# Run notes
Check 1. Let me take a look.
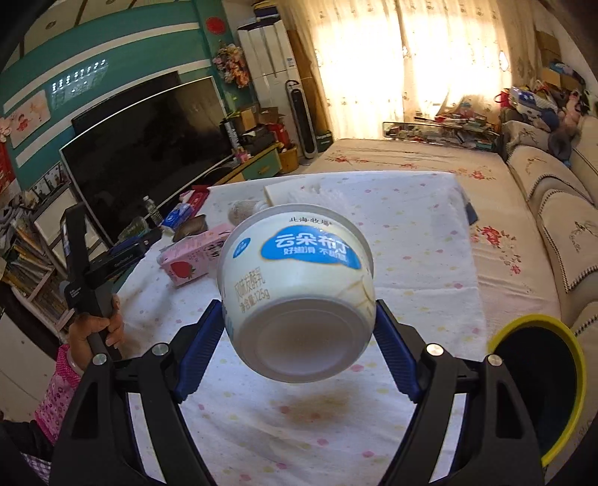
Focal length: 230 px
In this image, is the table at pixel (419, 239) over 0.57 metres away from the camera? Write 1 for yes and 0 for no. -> 0
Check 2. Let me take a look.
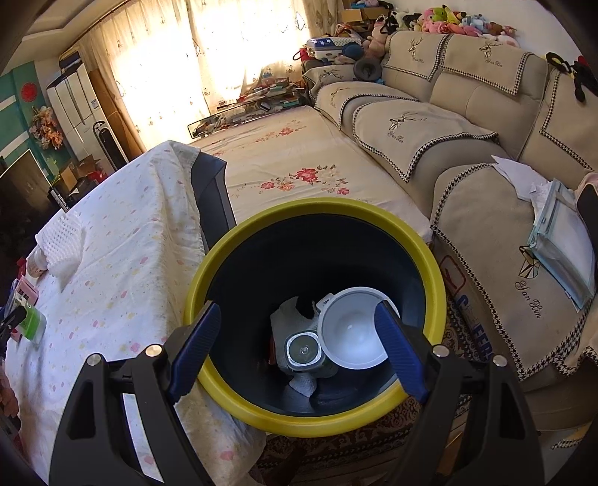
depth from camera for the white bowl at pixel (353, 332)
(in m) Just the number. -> 0.253
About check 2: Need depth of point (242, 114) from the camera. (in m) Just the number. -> 2.071
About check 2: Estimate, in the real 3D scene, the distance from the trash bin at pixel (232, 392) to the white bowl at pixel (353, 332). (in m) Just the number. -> 0.159
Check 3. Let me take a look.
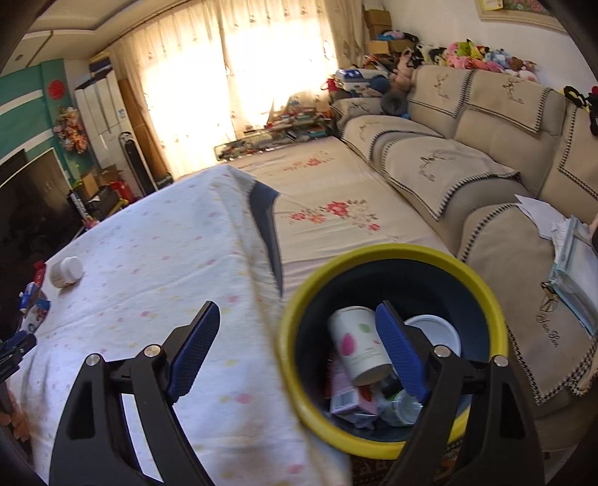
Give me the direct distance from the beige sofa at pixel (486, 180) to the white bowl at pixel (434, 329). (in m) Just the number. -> 0.798
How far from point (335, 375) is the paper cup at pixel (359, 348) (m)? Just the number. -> 0.070
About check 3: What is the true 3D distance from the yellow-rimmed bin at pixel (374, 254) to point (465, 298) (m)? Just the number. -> 0.126
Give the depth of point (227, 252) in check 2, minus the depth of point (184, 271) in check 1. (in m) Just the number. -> -0.078
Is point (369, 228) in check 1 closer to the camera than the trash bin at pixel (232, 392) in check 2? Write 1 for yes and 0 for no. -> 0
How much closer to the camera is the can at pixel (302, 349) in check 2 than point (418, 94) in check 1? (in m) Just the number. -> 1.629
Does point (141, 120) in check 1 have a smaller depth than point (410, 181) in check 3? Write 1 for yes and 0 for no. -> 0
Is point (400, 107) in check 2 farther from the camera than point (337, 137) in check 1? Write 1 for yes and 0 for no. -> 0
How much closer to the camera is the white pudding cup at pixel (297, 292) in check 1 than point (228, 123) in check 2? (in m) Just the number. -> 2.005
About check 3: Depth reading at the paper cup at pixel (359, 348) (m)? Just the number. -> 0.240
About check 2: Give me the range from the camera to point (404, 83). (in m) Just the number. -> 1.231
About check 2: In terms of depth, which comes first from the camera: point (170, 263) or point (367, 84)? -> point (170, 263)
